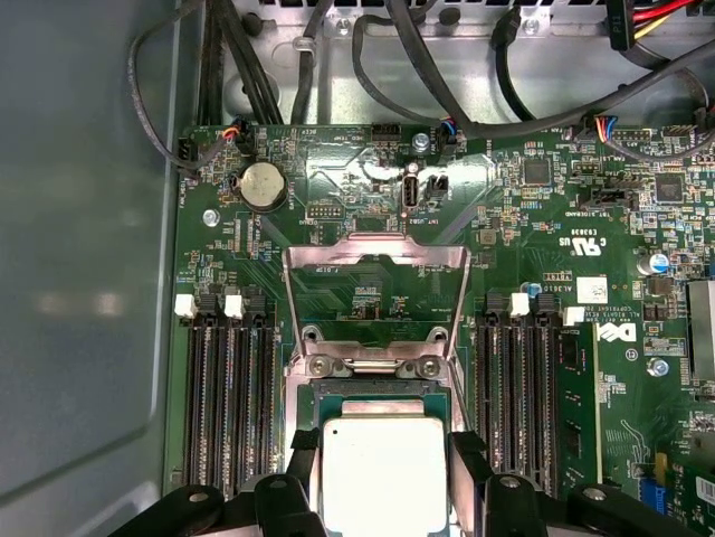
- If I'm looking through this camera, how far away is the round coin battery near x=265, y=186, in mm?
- ~195 millimeters
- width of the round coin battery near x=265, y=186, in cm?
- ~2.0 centimeters
